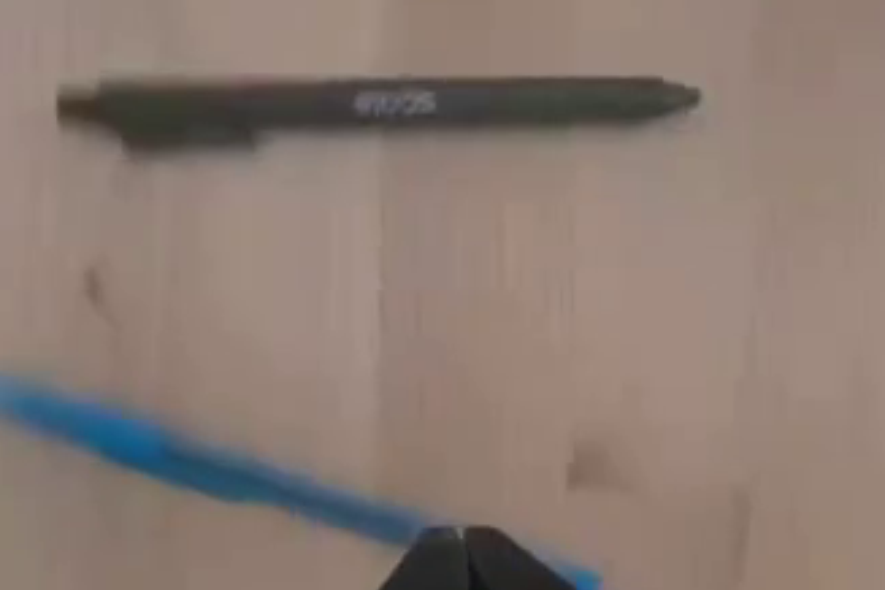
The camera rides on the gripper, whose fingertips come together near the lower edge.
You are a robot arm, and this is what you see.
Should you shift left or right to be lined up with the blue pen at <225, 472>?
left
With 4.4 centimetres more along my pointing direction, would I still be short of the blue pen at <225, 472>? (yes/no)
Yes.
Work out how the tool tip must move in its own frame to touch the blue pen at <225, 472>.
Left 4.0 centimetres, down 2.3 centimetres, forward 8.4 centimetres.
